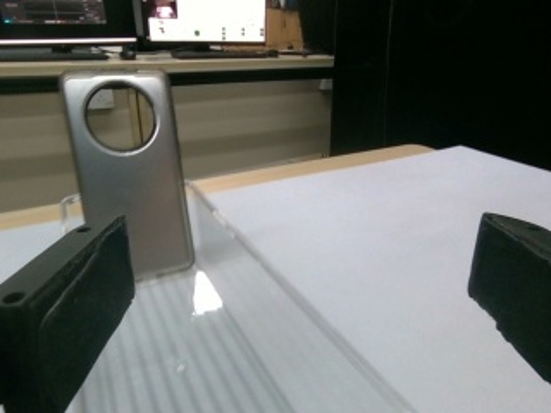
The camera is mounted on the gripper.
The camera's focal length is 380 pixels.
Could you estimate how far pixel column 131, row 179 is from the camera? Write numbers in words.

twenty-nine centimetres

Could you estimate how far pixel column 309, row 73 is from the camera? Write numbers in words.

one hundred forty centimetres

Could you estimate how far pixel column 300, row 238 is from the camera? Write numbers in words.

thirty-eight centimetres

